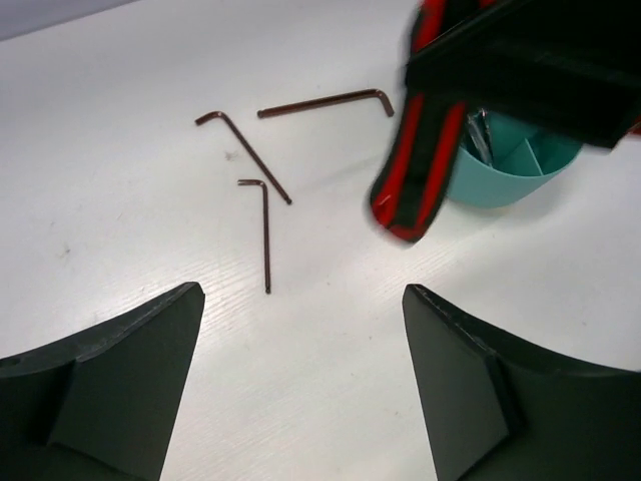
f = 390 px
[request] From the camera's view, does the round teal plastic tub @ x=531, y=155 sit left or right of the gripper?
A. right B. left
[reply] A
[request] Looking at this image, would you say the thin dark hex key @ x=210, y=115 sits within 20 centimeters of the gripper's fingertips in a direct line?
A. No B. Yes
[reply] A
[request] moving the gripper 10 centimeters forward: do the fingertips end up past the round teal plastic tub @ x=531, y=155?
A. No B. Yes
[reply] A
